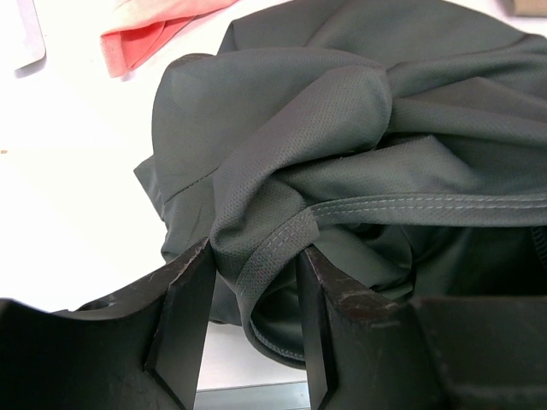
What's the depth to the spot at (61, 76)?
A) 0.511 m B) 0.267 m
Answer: B
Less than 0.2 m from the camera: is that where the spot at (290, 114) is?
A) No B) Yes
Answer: B
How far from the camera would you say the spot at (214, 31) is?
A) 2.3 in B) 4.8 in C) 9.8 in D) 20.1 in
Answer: C
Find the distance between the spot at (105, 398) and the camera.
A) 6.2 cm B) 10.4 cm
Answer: A
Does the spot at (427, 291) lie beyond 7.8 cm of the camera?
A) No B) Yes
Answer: B
